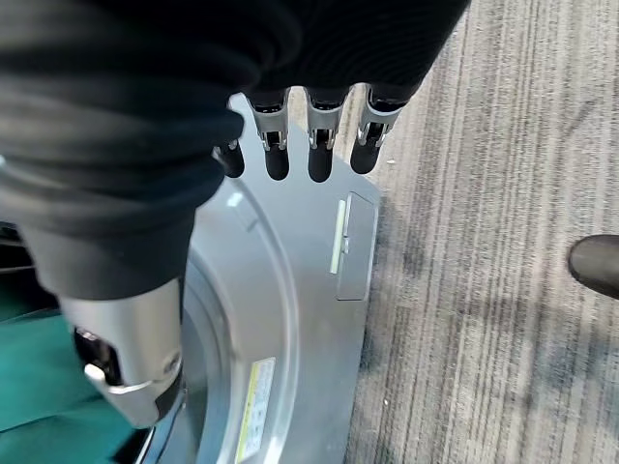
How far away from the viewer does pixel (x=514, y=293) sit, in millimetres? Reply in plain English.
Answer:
Relative to the camera, pixel (x=514, y=293) sits at a depth of 374 millimetres.
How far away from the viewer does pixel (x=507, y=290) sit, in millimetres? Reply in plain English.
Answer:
Relative to the camera, pixel (x=507, y=290) sits at a depth of 378 millimetres.
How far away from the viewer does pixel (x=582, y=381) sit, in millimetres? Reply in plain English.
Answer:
Relative to the camera, pixel (x=582, y=381) sits at a depth of 332 millimetres.
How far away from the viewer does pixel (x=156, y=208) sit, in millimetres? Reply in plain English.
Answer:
Relative to the camera, pixel (x=156, y=208) sits at a depth of 53 millimetres.
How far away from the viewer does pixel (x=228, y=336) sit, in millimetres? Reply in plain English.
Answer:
Relative to the camera, pixel (x=228, y=336) sits at a depth of 246 millimetres.
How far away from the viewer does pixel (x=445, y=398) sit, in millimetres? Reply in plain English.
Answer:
Relative to the camera, pixel (x=445, y=398) sits at a depth of 400 millimetres.
